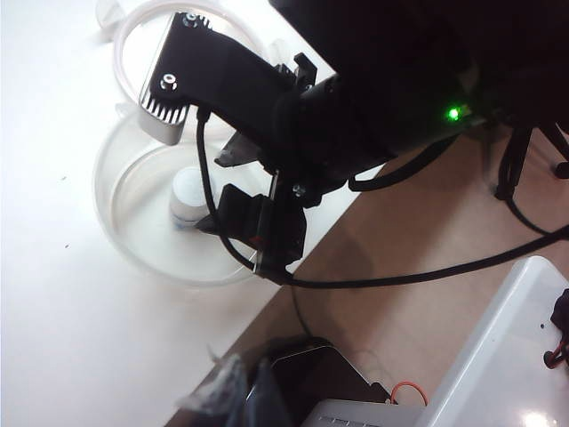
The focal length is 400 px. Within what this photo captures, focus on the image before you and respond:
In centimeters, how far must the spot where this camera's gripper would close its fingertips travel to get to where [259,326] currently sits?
108.2

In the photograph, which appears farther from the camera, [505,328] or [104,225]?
[505,328]

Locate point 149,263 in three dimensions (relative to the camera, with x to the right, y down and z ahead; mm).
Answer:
(-121, 42, 345)

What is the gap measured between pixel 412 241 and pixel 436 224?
132mm

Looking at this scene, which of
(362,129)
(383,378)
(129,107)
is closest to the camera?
(362,129)

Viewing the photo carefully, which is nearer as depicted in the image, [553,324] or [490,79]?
[490,79]

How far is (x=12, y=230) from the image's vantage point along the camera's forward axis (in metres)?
0.32

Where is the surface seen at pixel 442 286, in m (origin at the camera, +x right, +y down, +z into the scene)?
(0.512, 0.244, 1.380)

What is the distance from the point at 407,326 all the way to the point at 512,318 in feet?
2.83

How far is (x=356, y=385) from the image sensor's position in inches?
44.71

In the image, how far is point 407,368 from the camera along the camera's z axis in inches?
49.42

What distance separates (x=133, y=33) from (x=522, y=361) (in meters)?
0.54

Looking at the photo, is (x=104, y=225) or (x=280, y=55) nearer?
(x=104, y=225)

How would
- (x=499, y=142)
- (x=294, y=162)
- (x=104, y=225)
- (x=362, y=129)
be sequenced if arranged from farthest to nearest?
(x=499, y=142), (x=104, y=225), (x=294, y=162), (x=362, y=129)

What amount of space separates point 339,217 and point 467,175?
130.1 centimetres

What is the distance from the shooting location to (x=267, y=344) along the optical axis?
44.60 inches

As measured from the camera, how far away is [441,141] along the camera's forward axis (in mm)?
194

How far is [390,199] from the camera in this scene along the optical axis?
55.37 inches

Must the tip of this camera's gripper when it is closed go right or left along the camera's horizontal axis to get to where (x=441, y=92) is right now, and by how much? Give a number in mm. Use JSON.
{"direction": "right", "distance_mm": 68}

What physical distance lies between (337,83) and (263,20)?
31.4 centimetres

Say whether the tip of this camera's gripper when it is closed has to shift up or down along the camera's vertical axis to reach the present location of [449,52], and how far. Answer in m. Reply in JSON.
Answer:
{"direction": "up", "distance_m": 0.097}

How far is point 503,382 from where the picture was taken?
1.462 feet

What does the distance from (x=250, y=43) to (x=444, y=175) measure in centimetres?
123.9

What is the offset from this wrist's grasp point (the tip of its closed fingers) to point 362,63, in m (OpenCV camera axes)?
(0.037, -0.097, 0.064)

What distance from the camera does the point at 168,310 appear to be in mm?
341

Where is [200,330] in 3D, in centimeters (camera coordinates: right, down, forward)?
(-7.8, 9.9, 34.5)

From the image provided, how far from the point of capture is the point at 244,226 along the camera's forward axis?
22.9 cm
